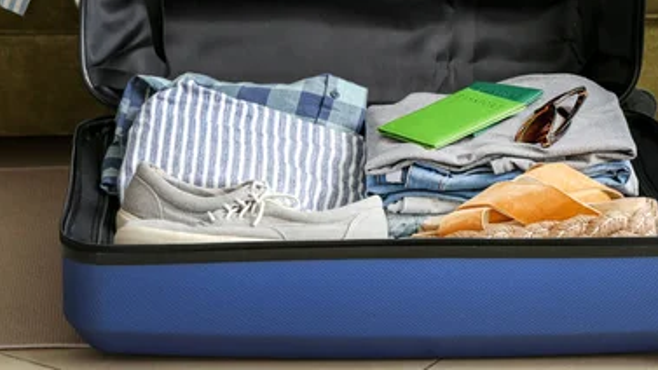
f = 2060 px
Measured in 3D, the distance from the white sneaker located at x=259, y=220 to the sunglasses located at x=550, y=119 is 0.4 m.
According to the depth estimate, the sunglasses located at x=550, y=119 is 2.3 m from the camera.
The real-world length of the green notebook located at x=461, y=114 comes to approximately 0.2 m.
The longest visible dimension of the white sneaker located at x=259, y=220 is 0.3 m.
